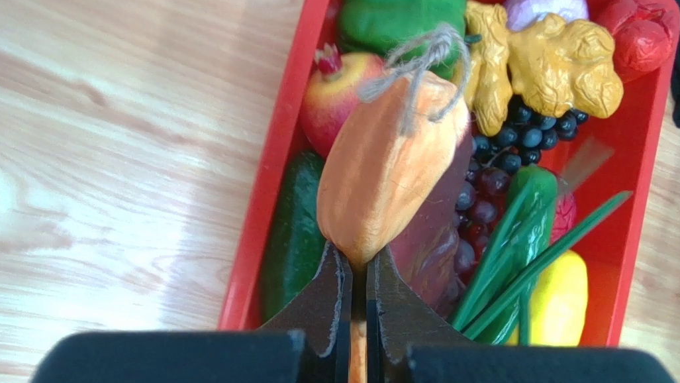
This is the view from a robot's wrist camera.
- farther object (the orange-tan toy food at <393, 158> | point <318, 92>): point <318, 92>
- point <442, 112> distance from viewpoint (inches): 4.5
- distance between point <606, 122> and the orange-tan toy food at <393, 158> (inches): 13.2
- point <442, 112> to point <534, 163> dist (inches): 10.3
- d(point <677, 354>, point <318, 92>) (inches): 19.0
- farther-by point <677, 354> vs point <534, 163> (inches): 4.0
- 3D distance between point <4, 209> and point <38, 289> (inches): 2.1
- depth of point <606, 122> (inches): 14.2
